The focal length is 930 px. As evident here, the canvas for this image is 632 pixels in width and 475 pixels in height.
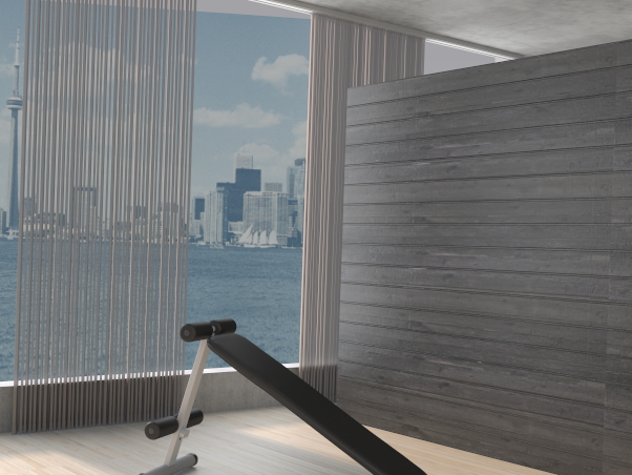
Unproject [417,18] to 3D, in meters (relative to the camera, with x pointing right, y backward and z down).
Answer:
(0.72, -6.70, -1.56)

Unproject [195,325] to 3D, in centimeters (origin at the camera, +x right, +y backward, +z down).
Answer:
(-53, -412, 39)

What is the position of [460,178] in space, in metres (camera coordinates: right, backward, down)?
(0.81, -5.28, -0.33)

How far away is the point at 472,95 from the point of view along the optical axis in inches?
206

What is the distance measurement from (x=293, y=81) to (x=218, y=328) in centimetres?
3183

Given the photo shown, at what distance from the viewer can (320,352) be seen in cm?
655

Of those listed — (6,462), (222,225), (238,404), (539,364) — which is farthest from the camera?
(222,225)

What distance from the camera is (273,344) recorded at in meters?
35.3

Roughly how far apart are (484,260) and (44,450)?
2.56m

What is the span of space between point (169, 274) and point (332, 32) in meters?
2.12

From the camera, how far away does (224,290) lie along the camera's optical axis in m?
35.0

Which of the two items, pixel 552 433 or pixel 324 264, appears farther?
pixel 324 264

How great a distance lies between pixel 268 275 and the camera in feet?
116

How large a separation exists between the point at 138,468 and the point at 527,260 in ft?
7.38

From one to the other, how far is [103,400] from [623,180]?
3222 millimetres

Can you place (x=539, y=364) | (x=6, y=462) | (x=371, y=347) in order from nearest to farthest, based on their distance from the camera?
1. (x=6, y=462)
2. (x=539, y=364)
3. (x=371, y=347)

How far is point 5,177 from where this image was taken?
33.8 m

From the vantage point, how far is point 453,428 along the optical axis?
5.25 m

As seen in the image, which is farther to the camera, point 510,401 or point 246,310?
point 246,310

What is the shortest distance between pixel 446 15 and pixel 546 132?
6.74ft

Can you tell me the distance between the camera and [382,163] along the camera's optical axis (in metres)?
5.79

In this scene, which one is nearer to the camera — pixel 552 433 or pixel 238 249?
pixel 552 433

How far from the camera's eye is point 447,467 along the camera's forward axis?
15.7ft
